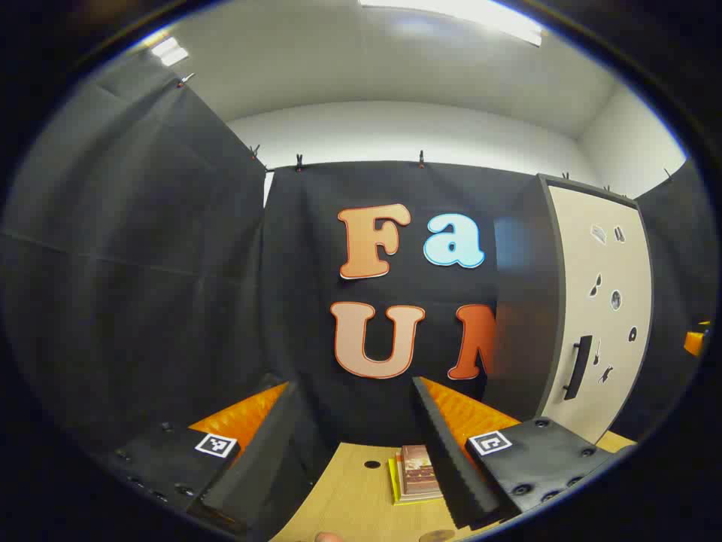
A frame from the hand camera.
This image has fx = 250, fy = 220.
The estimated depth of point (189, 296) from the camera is 556 millimetres.
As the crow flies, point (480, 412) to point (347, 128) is 2078 millimetres.
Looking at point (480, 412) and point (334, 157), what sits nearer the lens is point (480, 412).
